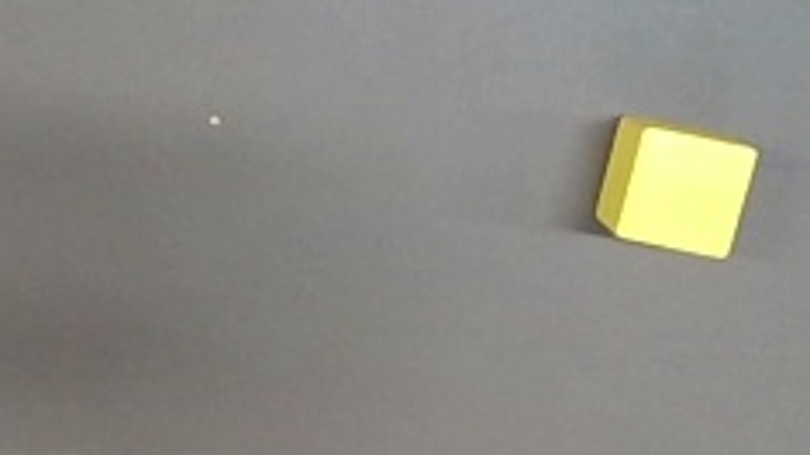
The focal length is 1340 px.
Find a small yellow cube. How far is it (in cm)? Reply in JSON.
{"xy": [673, 191], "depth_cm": 56.6}
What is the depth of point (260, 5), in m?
0.61
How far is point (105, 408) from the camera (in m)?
0.66
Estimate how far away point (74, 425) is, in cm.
66.2
